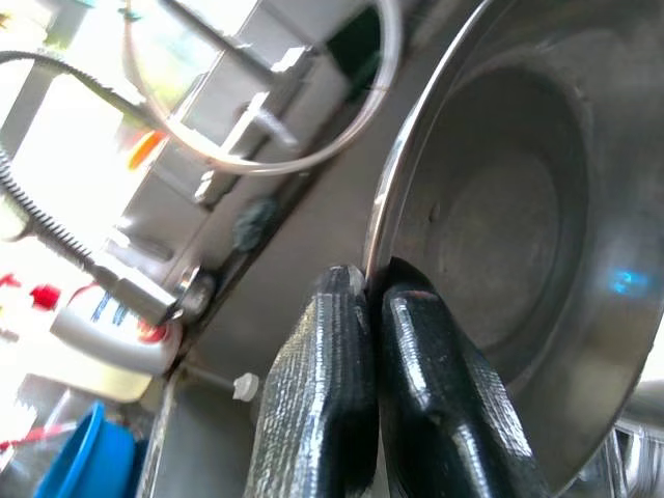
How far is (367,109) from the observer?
1.261ft

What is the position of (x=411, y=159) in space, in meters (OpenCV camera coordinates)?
(0.014, -0.017, 0.080)

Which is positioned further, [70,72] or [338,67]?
[338,67]

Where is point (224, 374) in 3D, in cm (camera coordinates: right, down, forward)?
(-13.8, 15.5, 51.3)

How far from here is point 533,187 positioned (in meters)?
0.163

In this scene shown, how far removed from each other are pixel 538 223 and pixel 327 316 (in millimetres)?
134

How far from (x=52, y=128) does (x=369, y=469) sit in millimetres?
509

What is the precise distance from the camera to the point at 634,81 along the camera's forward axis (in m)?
0.157

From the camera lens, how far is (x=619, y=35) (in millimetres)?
144

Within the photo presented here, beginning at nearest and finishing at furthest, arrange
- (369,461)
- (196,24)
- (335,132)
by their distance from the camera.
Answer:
(369,461) < (196,24) < (335,132)

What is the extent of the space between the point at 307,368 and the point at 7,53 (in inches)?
15.72

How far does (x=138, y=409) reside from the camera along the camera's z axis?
19.23 inches

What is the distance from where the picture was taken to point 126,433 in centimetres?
42.4

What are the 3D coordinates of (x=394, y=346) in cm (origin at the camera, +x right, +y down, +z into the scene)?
(1.0, 1.6, 6.9)

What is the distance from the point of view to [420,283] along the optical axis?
0.081 meters

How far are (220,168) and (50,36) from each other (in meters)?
0.206

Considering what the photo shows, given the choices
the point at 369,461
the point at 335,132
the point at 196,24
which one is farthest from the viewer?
the point at 335,132

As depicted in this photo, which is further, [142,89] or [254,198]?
[254,198]

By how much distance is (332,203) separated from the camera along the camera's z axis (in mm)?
439

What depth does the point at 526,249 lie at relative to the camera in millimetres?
172

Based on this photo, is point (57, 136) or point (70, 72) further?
point (57, 136)

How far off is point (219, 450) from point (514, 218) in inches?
15.91

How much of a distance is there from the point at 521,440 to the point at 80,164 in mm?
521
